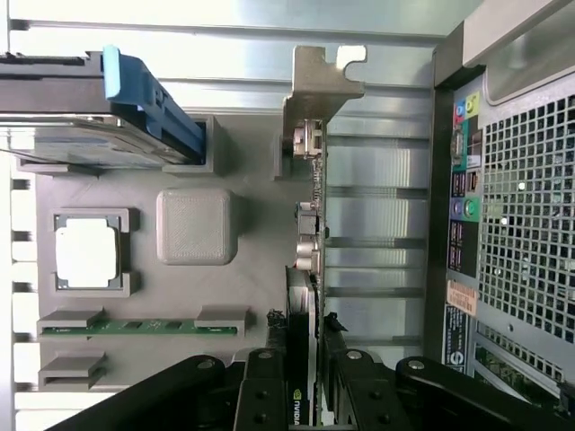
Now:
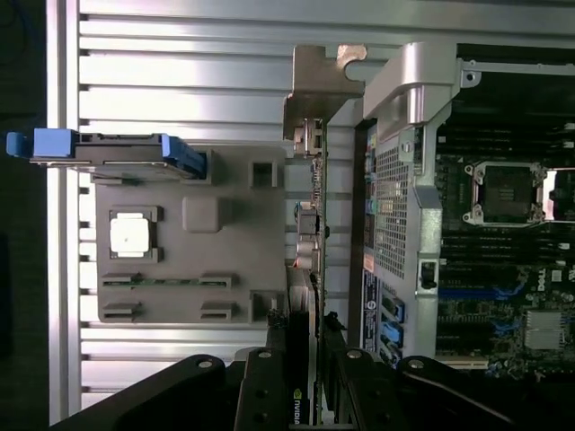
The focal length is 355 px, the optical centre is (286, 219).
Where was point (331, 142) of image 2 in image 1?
[392, 114]
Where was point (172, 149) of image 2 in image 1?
[126, 82]
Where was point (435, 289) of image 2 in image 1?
out of view
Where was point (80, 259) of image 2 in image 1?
[14, 289]
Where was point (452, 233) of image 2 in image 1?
out of view
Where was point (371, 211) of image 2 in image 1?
[466, 216]
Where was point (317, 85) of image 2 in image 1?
moved
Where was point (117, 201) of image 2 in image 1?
[68, 201]
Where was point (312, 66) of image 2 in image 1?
moved
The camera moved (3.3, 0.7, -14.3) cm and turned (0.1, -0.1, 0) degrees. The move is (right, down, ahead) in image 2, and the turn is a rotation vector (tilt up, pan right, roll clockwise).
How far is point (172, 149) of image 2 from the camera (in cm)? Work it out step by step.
Same point in image 1: (126, 82)
Lens distortion: small
Corrected for the turn = (126, 82) rotated by (-0.1, 0.1, 0) degrees = (127, 83)
Parallax in y = 83 - 149 = -66 px
Pixels from centre = 83 - 219 = -136 px
Depth = (focal length · move down - pixels from centre · move ahead) / parallax = (355 · 0.7 - (-136) · (-14.3)) / (-66) = (248.5 - 1944.8) / (-66) = -1696.3 / (-66) = 25.7 cm
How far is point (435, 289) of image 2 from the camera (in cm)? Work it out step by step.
Same point in image 1: out of view, so can't triangulate
Estimated depth ≈ 25.8 cm
